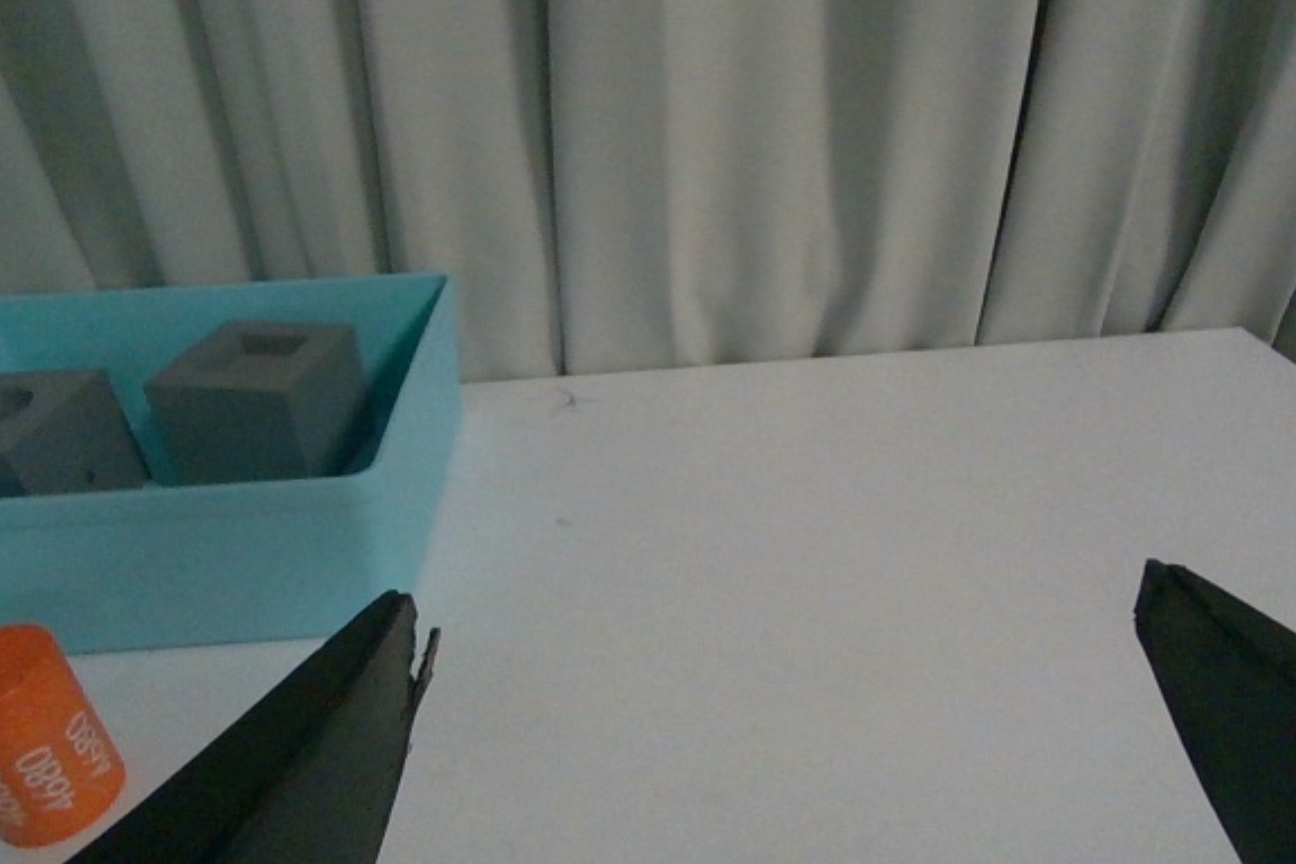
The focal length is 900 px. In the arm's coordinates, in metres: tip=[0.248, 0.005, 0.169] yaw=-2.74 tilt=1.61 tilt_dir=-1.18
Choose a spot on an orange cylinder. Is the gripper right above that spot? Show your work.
Orange cylinder: pixel (30, 748)
Where the gripper would land: below the picture
Gap right in the picture ≈ -0.261 m
Gap up in the picture ≈ 0.163 m
Picture right, in the arm's axes = (cos(yaw), sin(yaw)) = (cos(-2.74), sin(-2.74)) = (-0.920, -0.391)
Picture up, in the arm's axes = (-sin(yaw), cos(yaw)) = (0.391, -0.920)
Move = gap right · picture right + gap up · picture up = -0.261 · (-0.920, -0.391) + 0.163 · (0.391, -0.920) = (0.304, -0.048) m
Goal = tip + move = (0.248, 0.005) + (0.304, -0.048) = (0.552, -0.043) m
Length of the move = √(0.304² + (-0.048)²) = 0.308 m
Lined up (within 0.02 m)? 0.308 ≥ 0.02, so no
